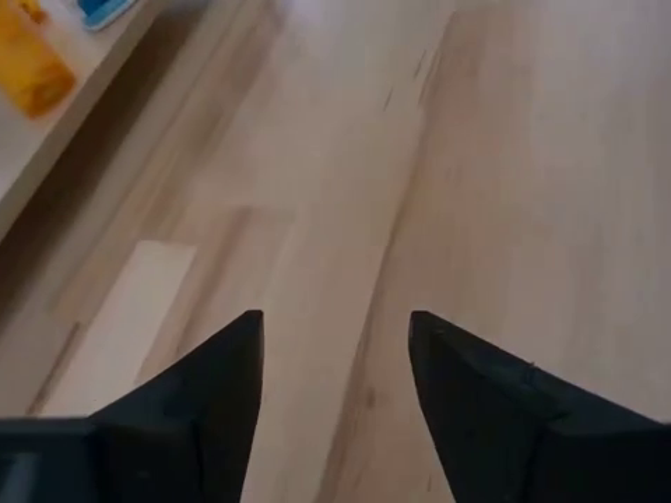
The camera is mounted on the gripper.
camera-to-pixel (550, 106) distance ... 204 mm
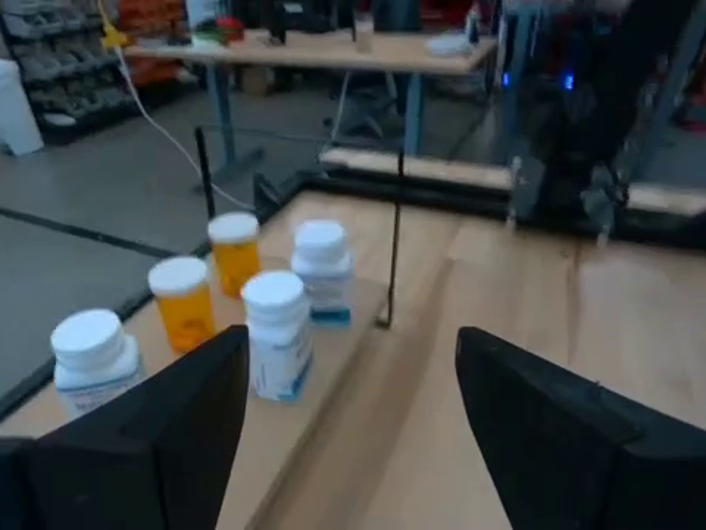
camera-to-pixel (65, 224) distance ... 2442 mm
